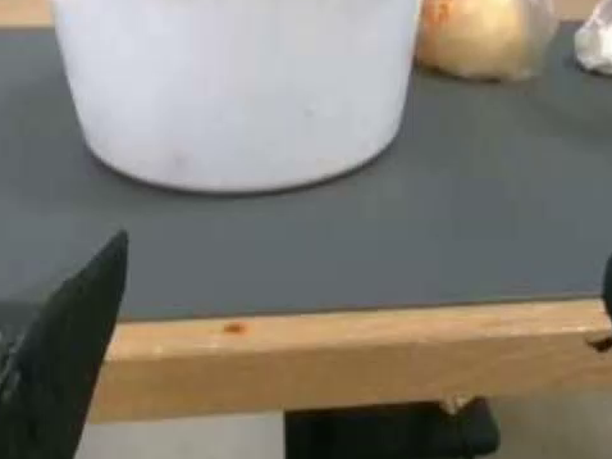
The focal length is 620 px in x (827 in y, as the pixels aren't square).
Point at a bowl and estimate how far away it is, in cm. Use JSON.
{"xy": [233, 53], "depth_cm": 27.5}
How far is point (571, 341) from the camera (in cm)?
24.8
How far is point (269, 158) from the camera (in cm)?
30.6
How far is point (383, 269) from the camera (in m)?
0.269
